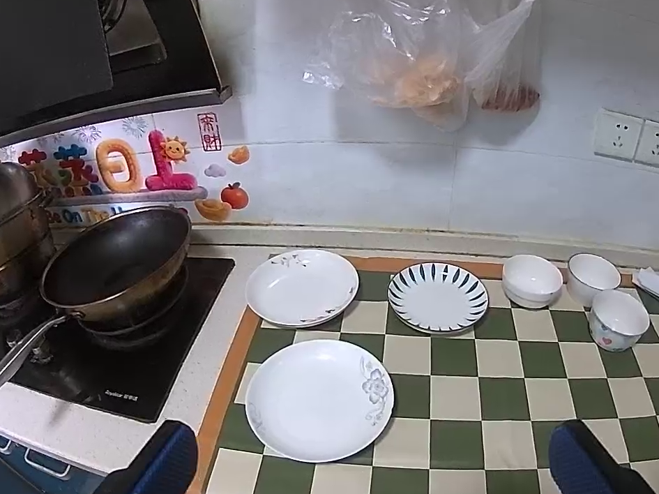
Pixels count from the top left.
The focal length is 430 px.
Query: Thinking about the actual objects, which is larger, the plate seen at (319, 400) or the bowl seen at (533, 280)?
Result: The plate
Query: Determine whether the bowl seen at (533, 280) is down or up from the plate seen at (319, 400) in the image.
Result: Up
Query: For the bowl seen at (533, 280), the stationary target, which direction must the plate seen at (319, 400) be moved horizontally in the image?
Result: Right
